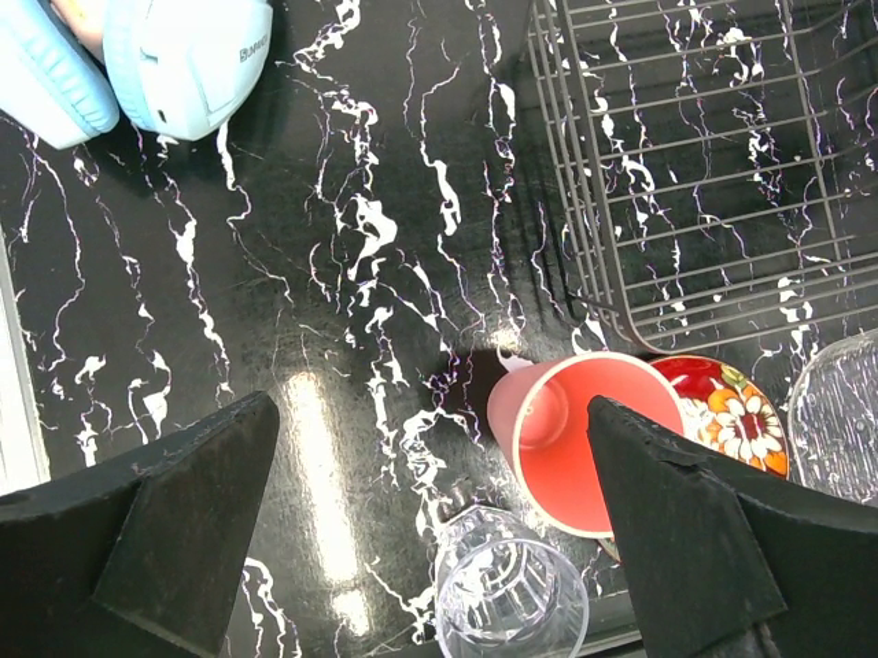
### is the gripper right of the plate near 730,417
no

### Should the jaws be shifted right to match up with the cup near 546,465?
yes

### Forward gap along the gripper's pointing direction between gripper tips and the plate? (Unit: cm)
12.2 cm

